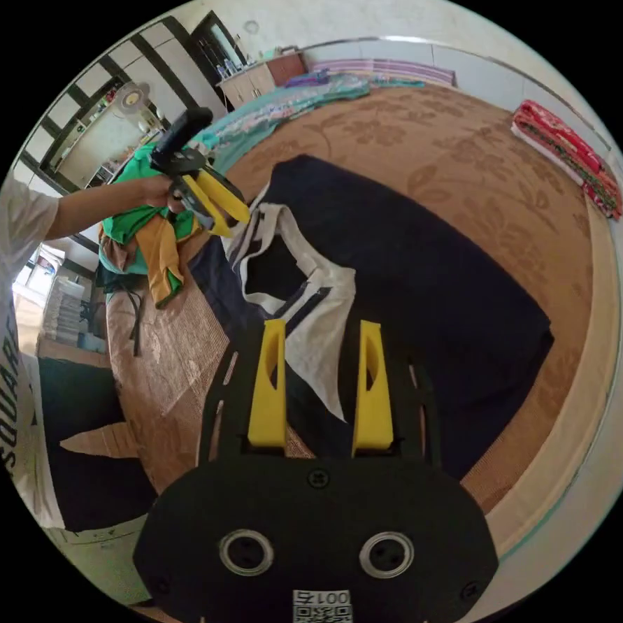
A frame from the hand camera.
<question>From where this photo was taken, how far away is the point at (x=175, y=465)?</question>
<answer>25.0 centimeters.</answer>
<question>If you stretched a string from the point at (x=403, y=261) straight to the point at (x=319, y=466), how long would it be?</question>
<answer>26.0 centimeters.</answer>
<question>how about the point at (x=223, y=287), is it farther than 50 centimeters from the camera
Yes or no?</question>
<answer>No.</answer>
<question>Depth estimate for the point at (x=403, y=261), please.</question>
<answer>24.6 centimeters.</answer>
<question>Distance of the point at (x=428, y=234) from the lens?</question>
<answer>24.4 centimeters.</answer>
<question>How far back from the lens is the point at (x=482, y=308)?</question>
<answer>18.9 centimeters.</answer>
